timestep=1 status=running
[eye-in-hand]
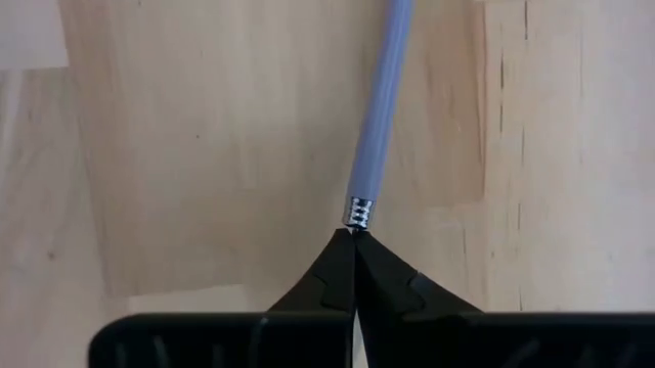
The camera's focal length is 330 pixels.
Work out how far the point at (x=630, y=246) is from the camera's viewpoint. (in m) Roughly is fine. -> Approximately 0.13 m.
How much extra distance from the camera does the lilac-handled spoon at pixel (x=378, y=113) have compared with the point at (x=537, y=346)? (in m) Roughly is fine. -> Approximately 0.07 m.
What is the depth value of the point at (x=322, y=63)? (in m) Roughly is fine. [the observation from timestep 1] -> Estimated at 0.11 m.
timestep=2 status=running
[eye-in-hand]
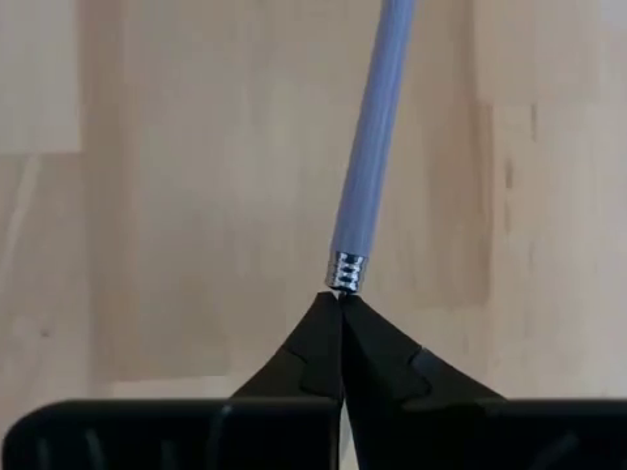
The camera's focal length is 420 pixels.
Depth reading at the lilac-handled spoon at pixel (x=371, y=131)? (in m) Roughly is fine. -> 0.10 m or so.
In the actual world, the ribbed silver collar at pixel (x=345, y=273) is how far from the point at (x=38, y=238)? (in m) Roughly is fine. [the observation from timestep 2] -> approx 0.11 m
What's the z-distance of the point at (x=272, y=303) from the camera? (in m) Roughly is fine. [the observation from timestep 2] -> 0.15 m from the camera.
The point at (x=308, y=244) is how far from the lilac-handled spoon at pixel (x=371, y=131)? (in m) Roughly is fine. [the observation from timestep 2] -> Looks like 0.05 m.
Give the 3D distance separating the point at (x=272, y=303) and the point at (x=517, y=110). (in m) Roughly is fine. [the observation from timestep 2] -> Close to 0.11 m.
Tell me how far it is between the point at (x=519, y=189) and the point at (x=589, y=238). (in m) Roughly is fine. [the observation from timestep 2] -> Approximately 0.03 m.
